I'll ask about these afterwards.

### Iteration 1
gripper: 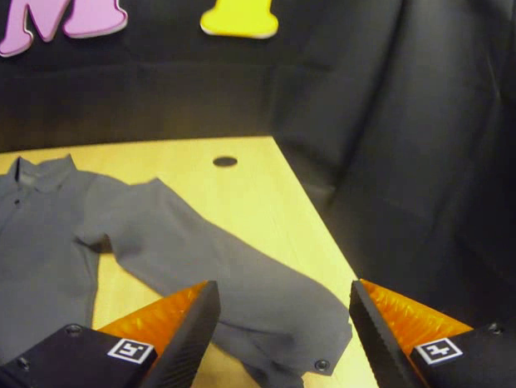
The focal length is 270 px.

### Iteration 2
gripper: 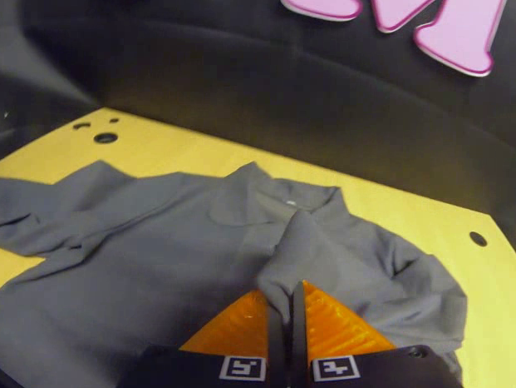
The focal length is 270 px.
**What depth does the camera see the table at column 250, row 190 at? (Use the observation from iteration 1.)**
The table at column 250, row 190 sits about 46.7 centimeters away.


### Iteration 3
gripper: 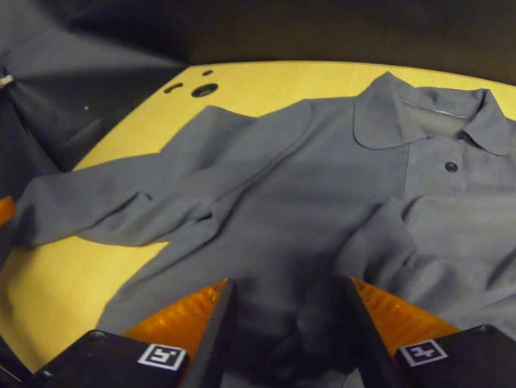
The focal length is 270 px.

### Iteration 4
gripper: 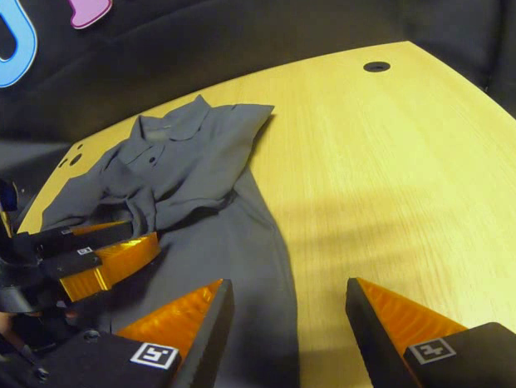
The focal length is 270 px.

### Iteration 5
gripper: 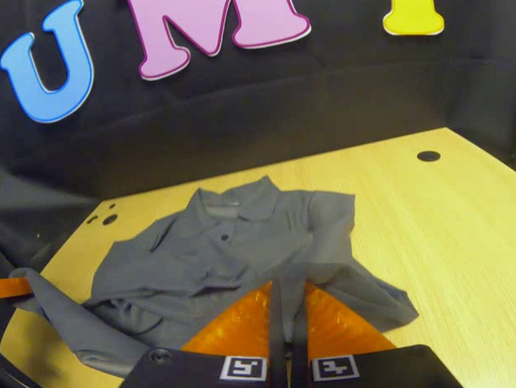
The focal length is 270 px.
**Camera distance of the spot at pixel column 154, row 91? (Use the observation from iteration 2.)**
I'd estimate 47.8 centimeters.


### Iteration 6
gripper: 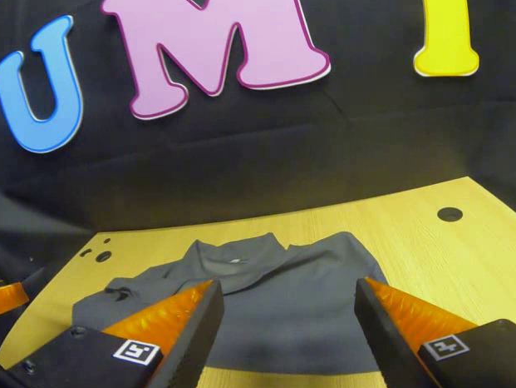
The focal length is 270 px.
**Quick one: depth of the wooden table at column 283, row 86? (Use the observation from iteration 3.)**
Close to 39.7 centimeters.

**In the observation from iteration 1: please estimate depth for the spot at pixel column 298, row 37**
It's 47.6 centimeters away.

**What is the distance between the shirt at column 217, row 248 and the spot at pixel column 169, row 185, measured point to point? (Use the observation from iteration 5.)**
About 35.5 centimeters.

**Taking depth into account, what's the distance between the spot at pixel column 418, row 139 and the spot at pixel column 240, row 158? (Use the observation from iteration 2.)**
That's roughly 35.0 centimeters.

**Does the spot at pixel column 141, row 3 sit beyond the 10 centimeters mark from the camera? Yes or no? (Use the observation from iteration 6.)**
Yes

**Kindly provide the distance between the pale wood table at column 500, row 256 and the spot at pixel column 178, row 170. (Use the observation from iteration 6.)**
Somewhere around 61.1 centimeters.

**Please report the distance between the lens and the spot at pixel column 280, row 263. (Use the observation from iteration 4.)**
The spot at pixel column 280, row 263 sits about 23.4 centimeters away.

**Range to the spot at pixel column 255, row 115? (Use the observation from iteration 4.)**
35.6 centimeters.

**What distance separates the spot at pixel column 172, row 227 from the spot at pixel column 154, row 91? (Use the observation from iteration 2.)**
I get 32.5 centimeters.

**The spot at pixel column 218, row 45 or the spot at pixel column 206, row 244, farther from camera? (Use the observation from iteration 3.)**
My answer is the spot at pixel column 218, row 45.

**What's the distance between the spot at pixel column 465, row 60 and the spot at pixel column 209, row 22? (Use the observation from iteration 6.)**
That's roughly 45.9 centimeters.

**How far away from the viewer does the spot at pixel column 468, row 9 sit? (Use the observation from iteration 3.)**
Depth: 19.6 centimeters.

